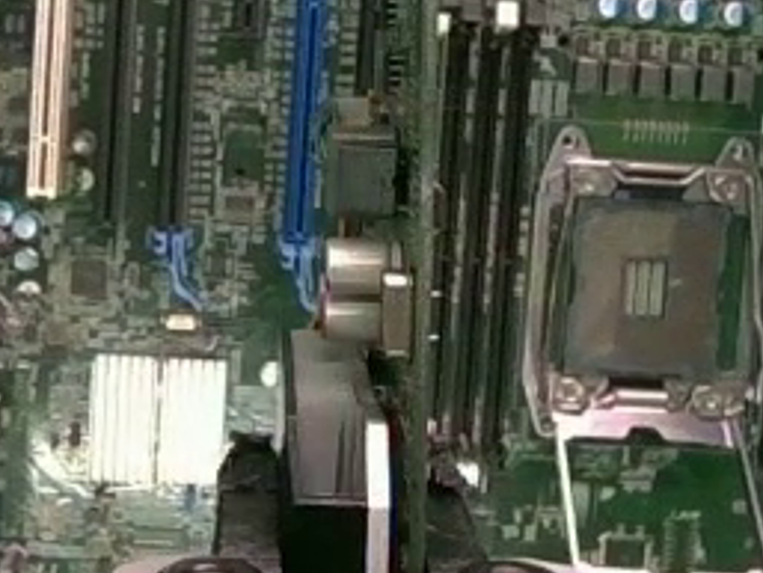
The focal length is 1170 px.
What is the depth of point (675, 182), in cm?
38.3
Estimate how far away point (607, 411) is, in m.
0.382
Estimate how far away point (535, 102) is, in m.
0.382
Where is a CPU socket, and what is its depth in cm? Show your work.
Location: (645, 336)
Edges: (639, 426), (657, 165)
Size in pixels = sqrt((657 - 639)^2 + (426 - 165)^2) = 262 px
Physical size ≈ 8.5 cm
Distance from the camera = focal length * physical size / size in pixels = 1170 * 8.5 / 262 = 38.0 cm
